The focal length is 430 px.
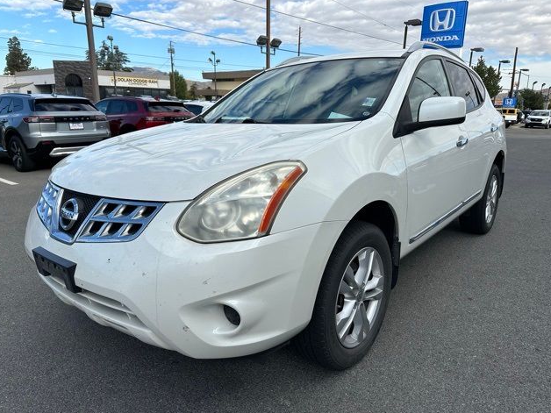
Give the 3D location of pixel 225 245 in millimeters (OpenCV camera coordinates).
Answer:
(-188, 150, 1636)

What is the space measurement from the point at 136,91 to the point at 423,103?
234 feet

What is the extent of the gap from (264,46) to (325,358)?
22612 millimetres

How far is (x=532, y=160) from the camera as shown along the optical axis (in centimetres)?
1182

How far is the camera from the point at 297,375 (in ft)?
7.25

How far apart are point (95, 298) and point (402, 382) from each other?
4.98ft

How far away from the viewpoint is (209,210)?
170 cm

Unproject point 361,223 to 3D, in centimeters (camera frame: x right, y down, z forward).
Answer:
(42, 8, 213)

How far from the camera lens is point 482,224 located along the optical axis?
4.38m

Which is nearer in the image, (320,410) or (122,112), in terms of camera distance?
(320,410)

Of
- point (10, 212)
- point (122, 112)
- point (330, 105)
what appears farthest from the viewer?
point (122, 112)

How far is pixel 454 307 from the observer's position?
294 centimetres

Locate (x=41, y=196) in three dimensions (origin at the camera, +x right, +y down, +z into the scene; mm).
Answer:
(-1312, -54, 2415)

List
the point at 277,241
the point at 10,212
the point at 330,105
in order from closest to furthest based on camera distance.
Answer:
the point at 277,241 → the point at 330,105 → the point at 10,212

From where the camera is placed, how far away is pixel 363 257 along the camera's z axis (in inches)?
86.1

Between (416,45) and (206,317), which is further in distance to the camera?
(416,45)

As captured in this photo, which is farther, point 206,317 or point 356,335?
point 356,335

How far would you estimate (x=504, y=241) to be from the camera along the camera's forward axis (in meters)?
4.36

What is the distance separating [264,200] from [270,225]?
11 cm

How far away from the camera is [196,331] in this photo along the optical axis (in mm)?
1665

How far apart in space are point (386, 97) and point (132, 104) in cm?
987

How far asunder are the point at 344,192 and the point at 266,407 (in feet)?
3.47

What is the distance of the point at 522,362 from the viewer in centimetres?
230
